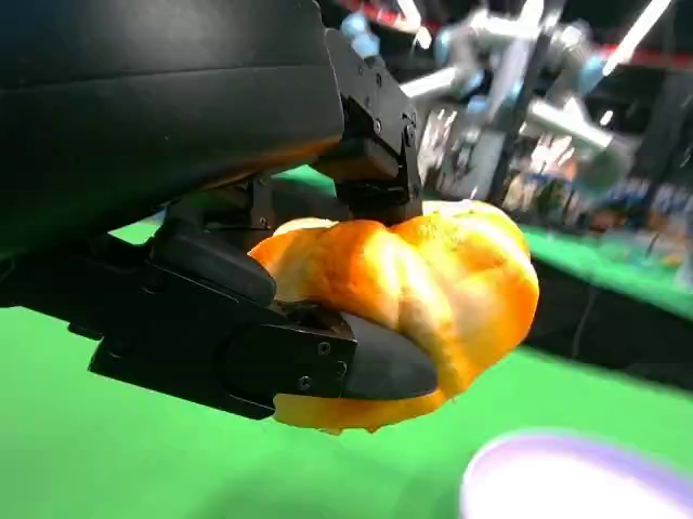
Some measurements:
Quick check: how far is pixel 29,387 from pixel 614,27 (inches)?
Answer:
112.1
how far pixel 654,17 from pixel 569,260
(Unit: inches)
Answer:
79.3
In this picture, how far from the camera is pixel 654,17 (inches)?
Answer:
82.6
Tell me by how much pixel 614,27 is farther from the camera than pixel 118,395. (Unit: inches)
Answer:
77.4
